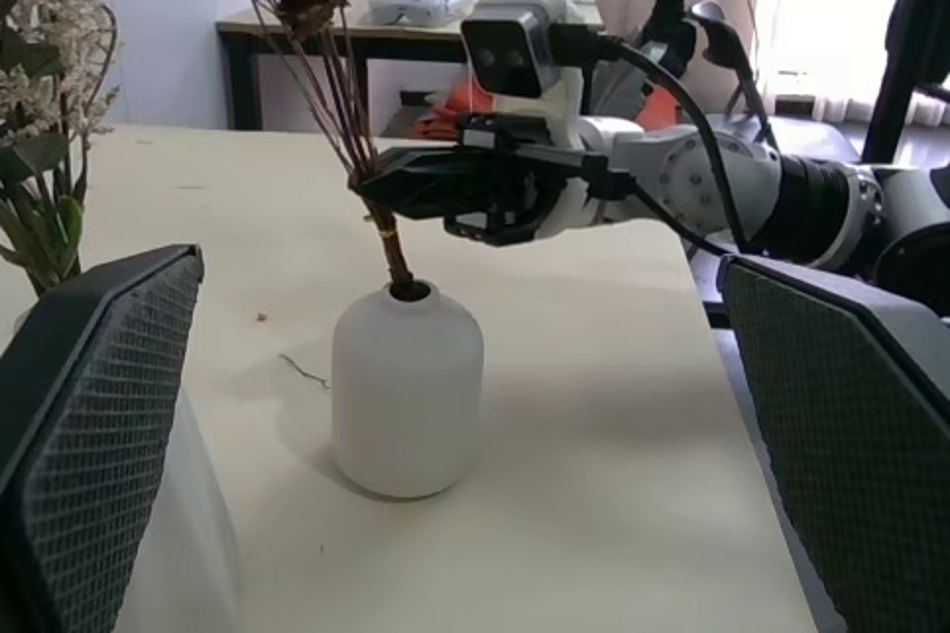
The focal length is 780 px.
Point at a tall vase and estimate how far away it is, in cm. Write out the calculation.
Location: (406, 366)
Endpoints: (333, 393), (478, 393)
Apparent span = 478 - 333 = 145 px
Physical span: about 6.8 cm
Distance from the camera = focal length * physical span / apparent span = 780 * 6.8 / 145 = 36.6 cm
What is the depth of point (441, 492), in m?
0.382
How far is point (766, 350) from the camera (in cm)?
9.1
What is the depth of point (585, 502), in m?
0.376
